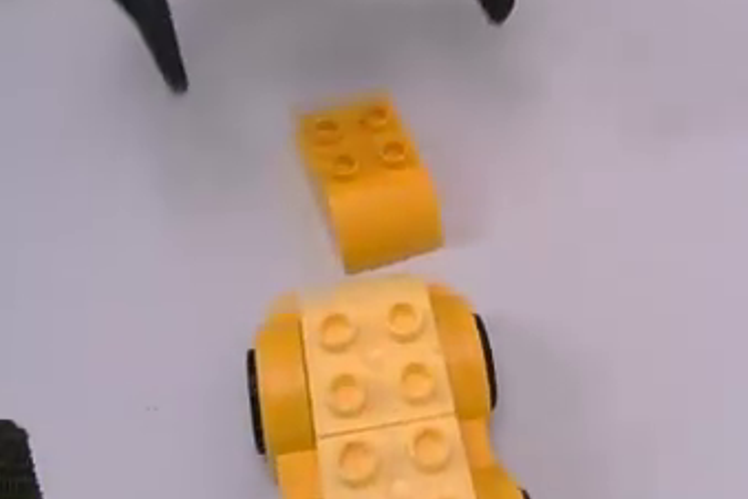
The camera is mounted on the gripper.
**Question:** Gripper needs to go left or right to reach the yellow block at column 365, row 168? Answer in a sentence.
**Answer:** To grasp the yellow block at column 365, row 168, the jaws have to slide left.

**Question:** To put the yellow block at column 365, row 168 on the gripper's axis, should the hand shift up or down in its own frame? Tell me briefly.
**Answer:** It's down.

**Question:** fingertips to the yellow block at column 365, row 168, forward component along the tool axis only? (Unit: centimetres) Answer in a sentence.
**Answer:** The approach-axis offset between the TCP and the yellow block at column 365, row 168 is 16.7 centimetres.

